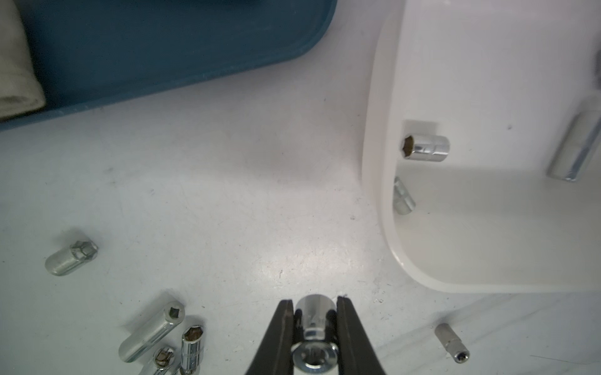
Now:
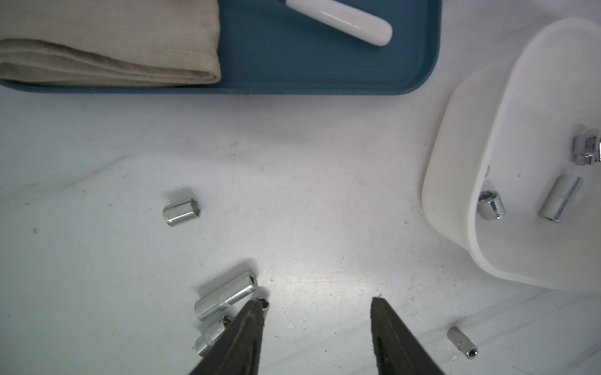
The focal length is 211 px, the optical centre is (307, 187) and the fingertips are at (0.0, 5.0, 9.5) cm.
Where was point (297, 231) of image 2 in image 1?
[216, 252]
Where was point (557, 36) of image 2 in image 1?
out of view
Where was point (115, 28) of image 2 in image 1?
out of view
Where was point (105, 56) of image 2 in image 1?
out of view
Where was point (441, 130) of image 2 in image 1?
[372, 91]
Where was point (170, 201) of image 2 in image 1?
[60, 247]
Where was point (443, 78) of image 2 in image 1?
[366, 15]
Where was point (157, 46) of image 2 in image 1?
out of view
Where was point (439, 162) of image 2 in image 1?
[368, 137]
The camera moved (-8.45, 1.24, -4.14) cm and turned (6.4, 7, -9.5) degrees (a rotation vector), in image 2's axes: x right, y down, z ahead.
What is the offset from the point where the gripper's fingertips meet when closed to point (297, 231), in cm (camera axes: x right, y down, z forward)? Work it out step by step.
Match in image 1: (216, 252)
Lens distortion: small
With the camera's turn undone = (216, 252) rotated by (-6.4, -7, 9.5) degrees = (166, 264)
Parallax in x = 166 - 297 = -131 px
Pixels from centre = 166 - 307 = -141 px
Depth = (focal length * move right - pixels from centre * move ahead) / parallax = (211 * (-8.45) - (-141) * (-4.14)) / (-131) = (-1782.95 - 583.74) / (-131) = -2366.69 / (-131) = 18.1 cm
Right of the camera ~ -0.9 cm
Down from the camera ~ 3.6 cm
Offset = (right, down, depth) - fingertips = (-0.9, 3.6, 18.1) - (0.0, 5.0, 9.5) = (-0.9, -1.4, 8.6) cm
Between the fingers? no
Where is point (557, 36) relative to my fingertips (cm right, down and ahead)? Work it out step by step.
Match in image 1: out of view, so can't triangulate
Estimated depth ~ 13.1 cm
Right of the camera ~ 15.6 cm
Down from the camera ~ -8.9 cm
Offset = (right, down, depth) - fingertips = (15.6, -8.9, 13.1) - (0.0, 5.0, 9.5) = (15.6, -13.9, 3.6) cm
Between the fingers? no
